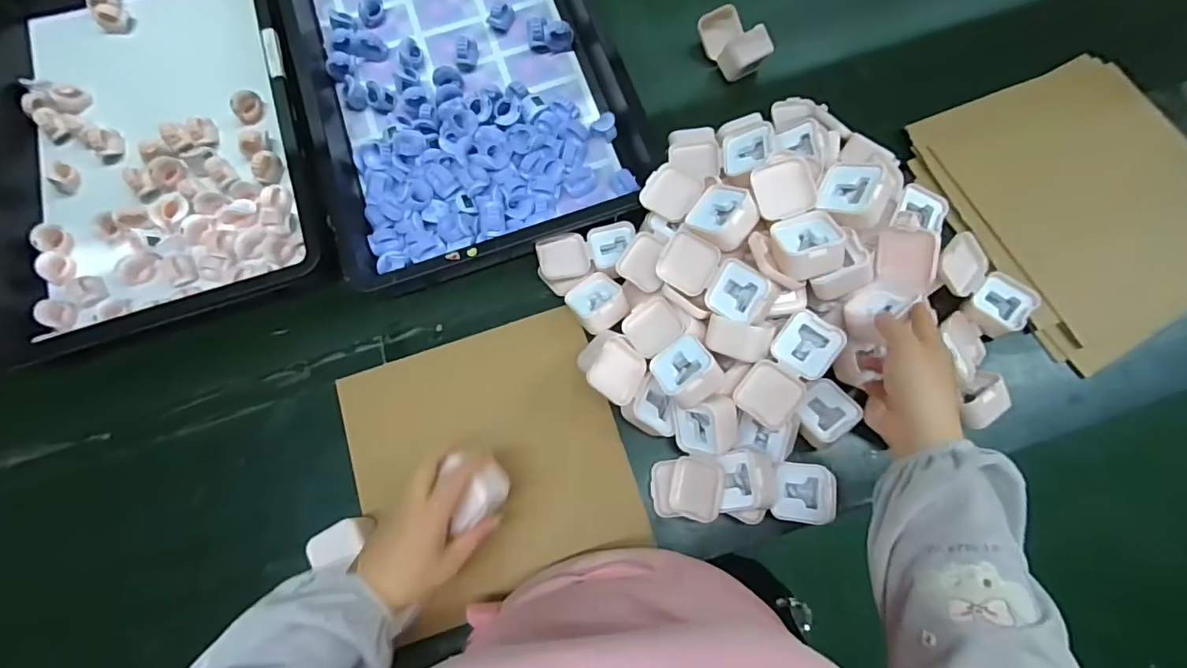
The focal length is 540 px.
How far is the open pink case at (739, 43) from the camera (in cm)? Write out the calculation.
Edges: (718, 7), (752, 72)
Actual span ≈ 9.3 cm
Span in pixels = √((752 - 718)² + (72 - 7)²) = 73 px
Distance from the camera = focal length · actual span / span in pixels = 540 · 9.3 / 73 = 68.8 cm
